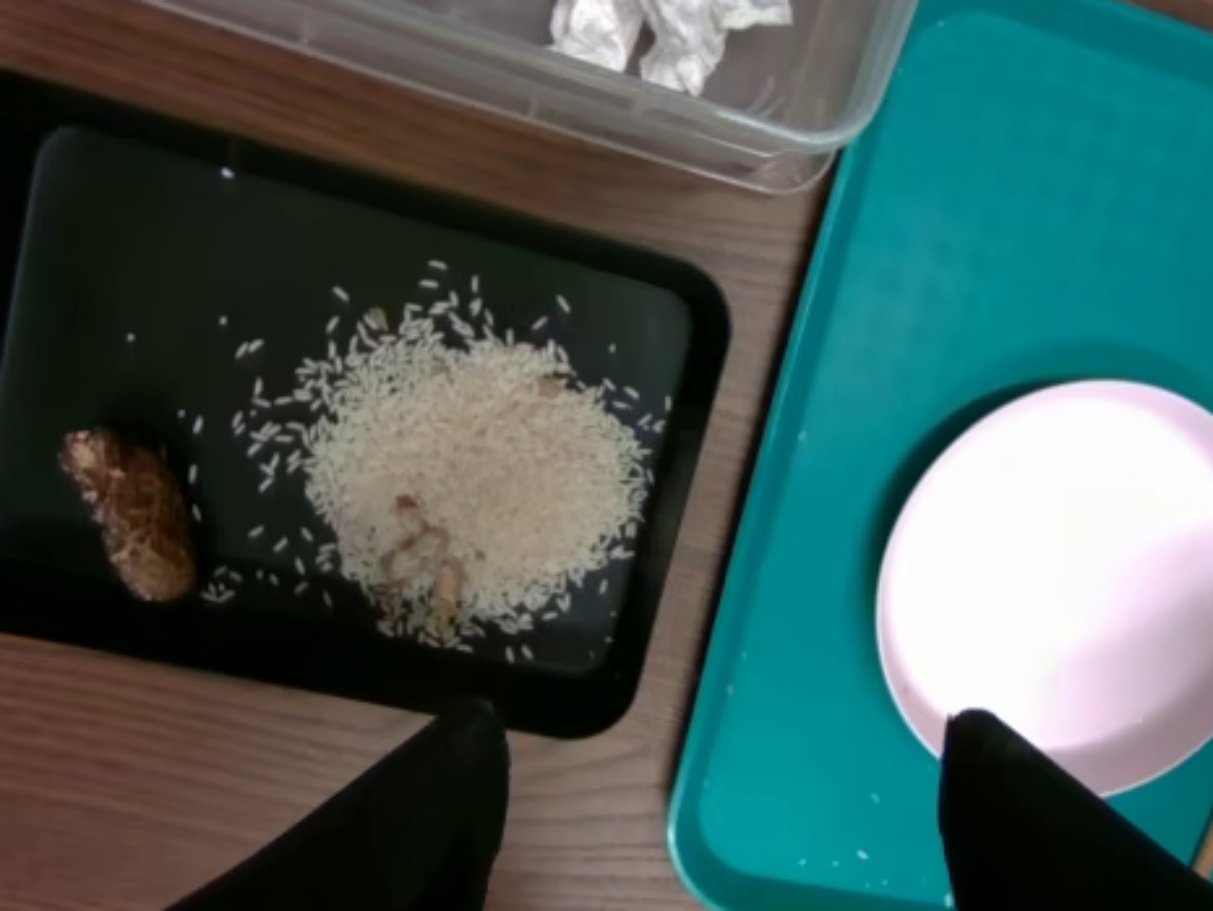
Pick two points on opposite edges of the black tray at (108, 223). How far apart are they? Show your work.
Physical span ≈ 19.8 cm
Opposite edges: (213, 669), (338, 168)
Span in pixels = sqrt((338 - 213)^2 + (669 - 168)^2) = 516 px
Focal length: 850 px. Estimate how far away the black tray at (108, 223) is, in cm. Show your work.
Distance from the camera = focal length * physical span / span in pixels = 850 * 19.8 / 516 = 32.6 cm
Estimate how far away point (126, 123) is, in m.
0.30
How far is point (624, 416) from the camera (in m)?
0.34
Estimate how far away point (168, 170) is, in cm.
31.0
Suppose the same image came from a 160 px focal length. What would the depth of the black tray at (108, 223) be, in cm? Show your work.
Distance from the camera = focal length * physical span / span in pixels = 160 * 19.8 / 516 = 6.1 cm
